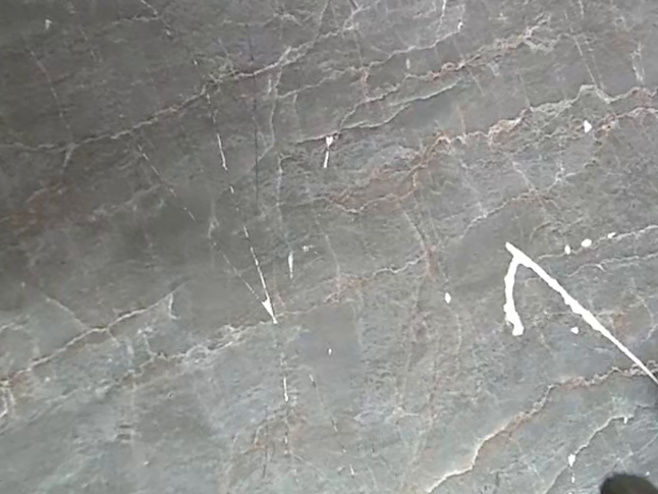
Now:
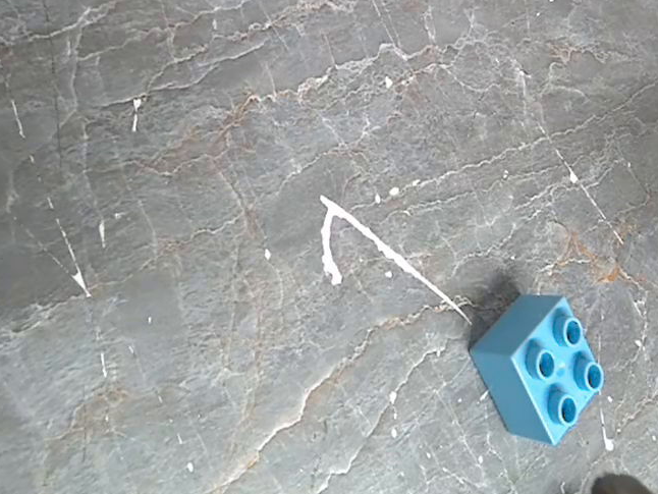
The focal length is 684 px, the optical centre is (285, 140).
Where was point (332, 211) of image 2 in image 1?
[517, 259]
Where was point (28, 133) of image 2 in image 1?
[229, 166]
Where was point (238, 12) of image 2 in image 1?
[432, 51]
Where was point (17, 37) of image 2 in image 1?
[225, 75]
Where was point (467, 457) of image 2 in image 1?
out of view
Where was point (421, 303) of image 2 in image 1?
[609, 364]
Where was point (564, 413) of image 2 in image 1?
out of view
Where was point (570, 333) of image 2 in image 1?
out of view
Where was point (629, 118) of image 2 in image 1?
out of view
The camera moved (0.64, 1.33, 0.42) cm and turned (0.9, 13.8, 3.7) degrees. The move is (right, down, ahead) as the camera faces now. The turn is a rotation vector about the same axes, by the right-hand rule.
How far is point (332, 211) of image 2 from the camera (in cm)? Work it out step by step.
Same point in image 1: (517, 259)
Lens distortion: small, but non-square pixels can throw off triangulation
Estimated depth ≈ 21.1 cm
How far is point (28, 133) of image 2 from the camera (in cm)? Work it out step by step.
Same point in image 1: (229, 166)
Lens distortion: small
Without the rotation = (229, 166) rotated by (-0.9, -13.8, -3.7) degrees = (59, 188)
Disparity in y = 188 - 133 = 55 px
Pixels from centre = 188 - 140 = 48 px
Depth = (focal length · move down - pixels from centre · move ahead) / disparity = (684 · 1.33 - 48 · 0.42) / 55 = (909.72 - 20.16) / 55 = 889.56 / 55 = 16.2 cm
